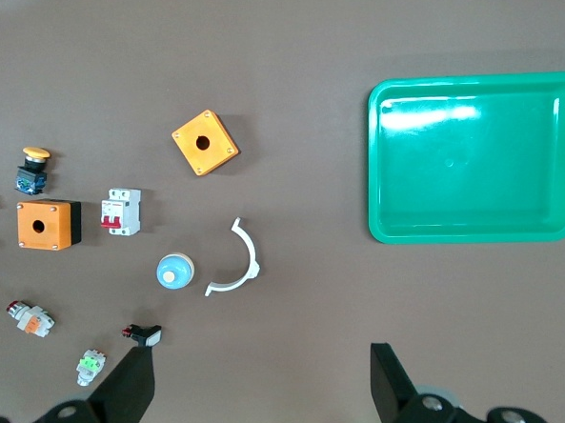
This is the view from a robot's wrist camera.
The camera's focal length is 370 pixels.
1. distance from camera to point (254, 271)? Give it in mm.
~646 millimetres
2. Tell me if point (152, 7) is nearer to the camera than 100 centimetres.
yes
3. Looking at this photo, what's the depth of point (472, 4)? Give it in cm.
~57.5 centimetres
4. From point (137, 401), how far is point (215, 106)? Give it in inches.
~21.9 inches
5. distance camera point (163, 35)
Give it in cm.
~61.8 centimetres
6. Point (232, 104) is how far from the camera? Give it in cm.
~62.5 centimetres
